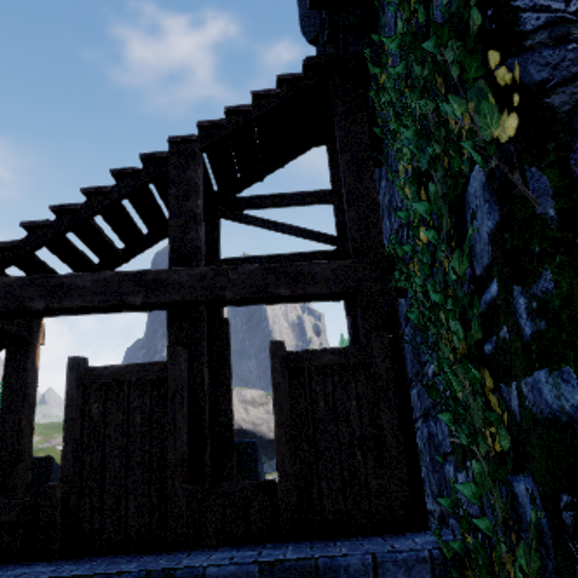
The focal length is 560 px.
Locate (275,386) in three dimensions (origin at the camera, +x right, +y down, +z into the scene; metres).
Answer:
(-0.12, 0.87, 5.06)

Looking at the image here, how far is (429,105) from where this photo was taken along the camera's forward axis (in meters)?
3.11

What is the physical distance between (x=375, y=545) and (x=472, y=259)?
2.34 meters

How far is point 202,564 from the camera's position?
12.6 ft

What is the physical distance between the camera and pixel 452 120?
299 centimetres

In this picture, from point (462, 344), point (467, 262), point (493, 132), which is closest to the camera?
point (493, 132)

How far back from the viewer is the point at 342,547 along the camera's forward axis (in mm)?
4149

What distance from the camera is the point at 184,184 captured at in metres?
6.37

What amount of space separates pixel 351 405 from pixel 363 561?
1.48 metres

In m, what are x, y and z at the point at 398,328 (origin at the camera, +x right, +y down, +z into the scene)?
(1.14, 0.40, 5.79)

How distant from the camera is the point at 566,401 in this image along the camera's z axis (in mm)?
2159

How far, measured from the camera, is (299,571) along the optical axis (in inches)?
148

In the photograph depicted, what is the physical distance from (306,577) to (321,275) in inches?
118

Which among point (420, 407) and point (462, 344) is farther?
point (420, 407)

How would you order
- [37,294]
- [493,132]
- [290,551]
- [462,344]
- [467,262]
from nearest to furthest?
[493,132], [467,262], [462,344], [290,551], [37,294]

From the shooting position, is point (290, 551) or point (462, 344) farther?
point (290, 551)

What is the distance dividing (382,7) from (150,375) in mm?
4242

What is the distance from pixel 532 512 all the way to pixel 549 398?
0.54 m

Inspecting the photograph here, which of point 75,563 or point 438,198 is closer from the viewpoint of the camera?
point 438,198

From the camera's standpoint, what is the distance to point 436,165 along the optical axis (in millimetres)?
3317

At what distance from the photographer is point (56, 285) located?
572 cm

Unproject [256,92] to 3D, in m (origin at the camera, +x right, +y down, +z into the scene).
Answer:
(-0.40, -2.38, 6.61)

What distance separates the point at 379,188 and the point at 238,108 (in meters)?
2.50
